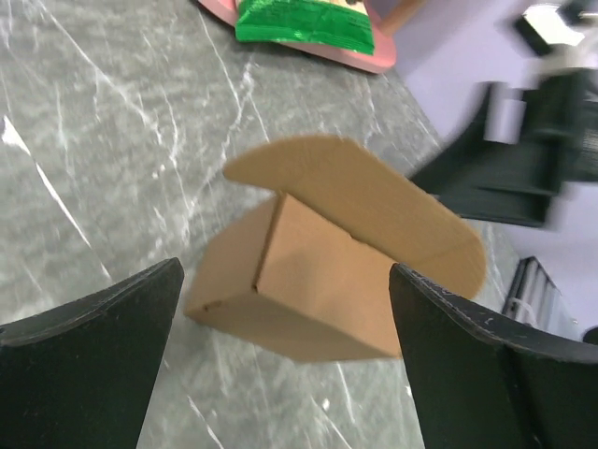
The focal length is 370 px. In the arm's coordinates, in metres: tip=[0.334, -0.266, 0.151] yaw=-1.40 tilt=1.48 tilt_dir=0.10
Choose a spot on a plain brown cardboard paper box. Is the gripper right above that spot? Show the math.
Plain brown cardboard paper box: pixel (291, 280)
Going straight down, the gripper lands at: (171, 342)
Gap right in the image ≈ 0.025 m
Gap up in the image ≈ 0.014 m
Image right, in the arm's axes = (cos(yaw), sin(yaw)) = (cos(-1.40), sin(-1.40)) = (0.170, -0.985)
Image up, in the arm's axes = (-sin(yaw), cos(yaw)) = (0.985, 0.170)
Move = gap right * image right + gap up * image up = 0.025 * (0.170, -0.985) + 0.014 * (0.985, 0.170) = (0.018, -0.022) m
Goal = tip + move = (0.334, -0.266) + (0.018, -0.022) = (0.352, -0.288) m
Length of the move = sqrt(0.018^2 + (-0.022)^2) = 0.028 m
Lined up (within 0.02 m)? 0.028 >= 0.02, so no
